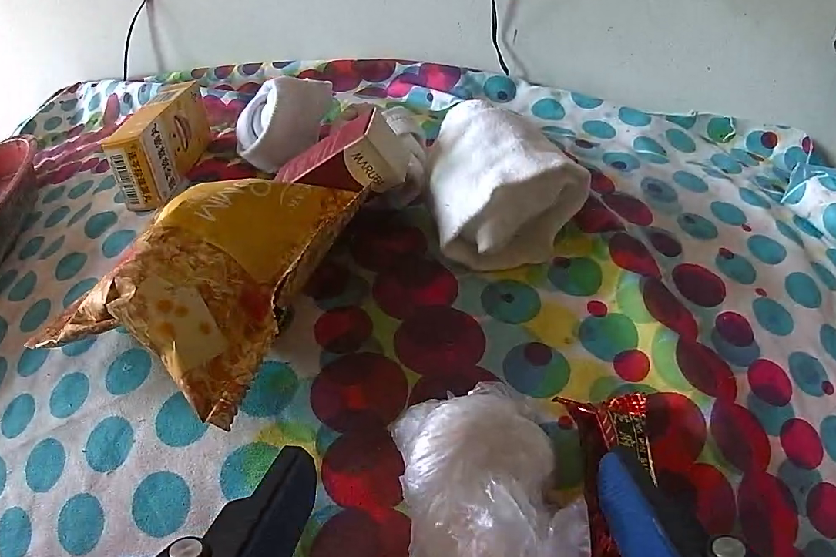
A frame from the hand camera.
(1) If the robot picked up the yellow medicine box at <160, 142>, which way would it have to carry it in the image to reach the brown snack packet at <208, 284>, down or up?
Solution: Down.
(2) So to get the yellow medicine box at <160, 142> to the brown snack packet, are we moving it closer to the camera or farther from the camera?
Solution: Closer.
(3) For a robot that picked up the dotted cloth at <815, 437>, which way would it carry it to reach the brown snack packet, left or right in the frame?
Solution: Left.
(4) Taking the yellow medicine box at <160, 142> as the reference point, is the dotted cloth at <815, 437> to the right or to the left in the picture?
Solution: Right.
